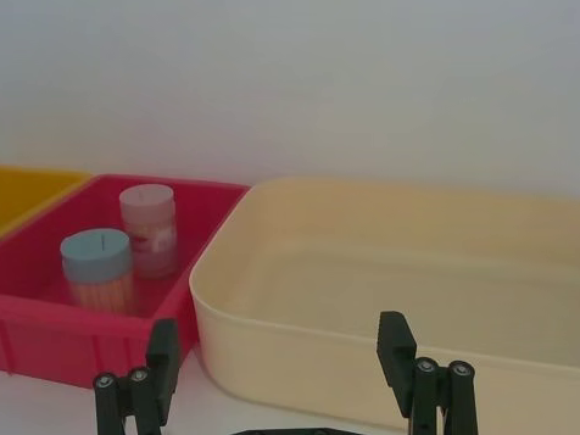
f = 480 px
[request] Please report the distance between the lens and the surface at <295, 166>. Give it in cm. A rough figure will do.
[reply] Roughly 50 centimeters.
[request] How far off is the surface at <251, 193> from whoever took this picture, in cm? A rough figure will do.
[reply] Its depth is about 45 centimeters.
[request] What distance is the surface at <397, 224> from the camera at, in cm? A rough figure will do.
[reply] Its depth is about 46 centimeters.
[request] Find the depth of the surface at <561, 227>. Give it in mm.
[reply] It's roughly 420 millimeters from the lens.
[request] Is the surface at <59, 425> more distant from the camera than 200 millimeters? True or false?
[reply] True
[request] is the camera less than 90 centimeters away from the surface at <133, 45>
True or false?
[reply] True
